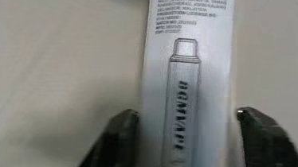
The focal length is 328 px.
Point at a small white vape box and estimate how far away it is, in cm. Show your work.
Position in the image: (189, 76)
Edges: (143, 71), (229, 76)
Size in the image = √((229 − 143)² + (76 − 71)²) = 86 px
Physical size ≈ 2.9 cm
Distance = focal length × physical size ÷ size in the image = 328 × 2.9 ÷ 86 = 11.1 cm
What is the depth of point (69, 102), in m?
0.14
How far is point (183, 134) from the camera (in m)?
0.10
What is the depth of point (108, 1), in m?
0.14
